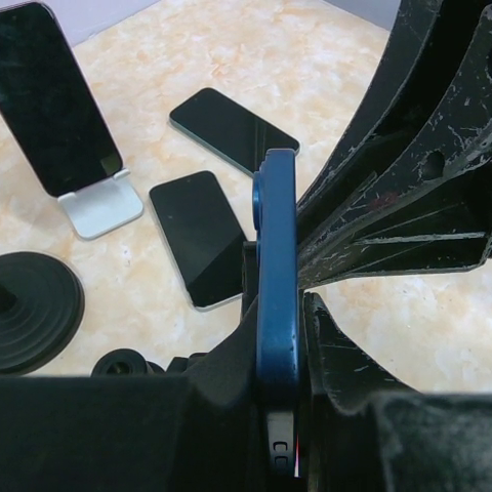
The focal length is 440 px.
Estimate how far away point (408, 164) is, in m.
0.14
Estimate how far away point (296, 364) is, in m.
0.08
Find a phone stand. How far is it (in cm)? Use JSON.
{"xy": [101, 205], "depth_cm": 43.6}
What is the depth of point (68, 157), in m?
0.38
